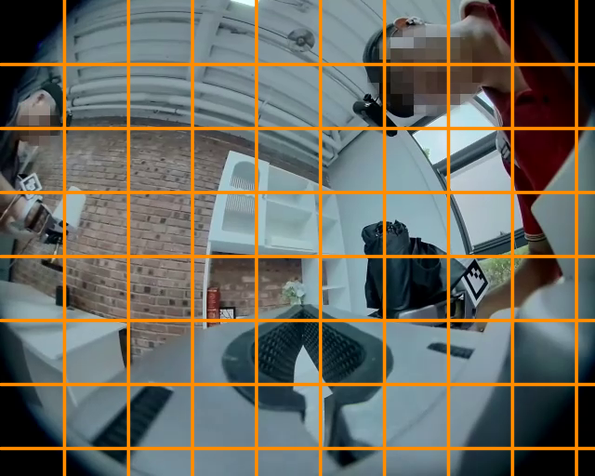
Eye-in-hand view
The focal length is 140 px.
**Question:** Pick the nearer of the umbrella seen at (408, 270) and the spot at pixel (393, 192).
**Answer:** umbrella seen at (408, 270)

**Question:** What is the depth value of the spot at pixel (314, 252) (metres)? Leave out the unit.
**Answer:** 1.006

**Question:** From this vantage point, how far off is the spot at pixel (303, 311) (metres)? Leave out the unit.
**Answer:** 0.099

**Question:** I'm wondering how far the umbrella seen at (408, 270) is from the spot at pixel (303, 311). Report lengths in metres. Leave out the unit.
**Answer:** 0.185

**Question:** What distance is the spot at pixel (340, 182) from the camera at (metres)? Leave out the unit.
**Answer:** 1.701

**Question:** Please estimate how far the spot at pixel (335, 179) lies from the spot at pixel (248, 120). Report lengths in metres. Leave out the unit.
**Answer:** 1.256

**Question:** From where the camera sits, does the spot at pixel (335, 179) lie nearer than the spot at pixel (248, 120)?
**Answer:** No.

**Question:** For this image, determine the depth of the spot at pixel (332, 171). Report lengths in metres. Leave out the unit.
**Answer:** 1.864

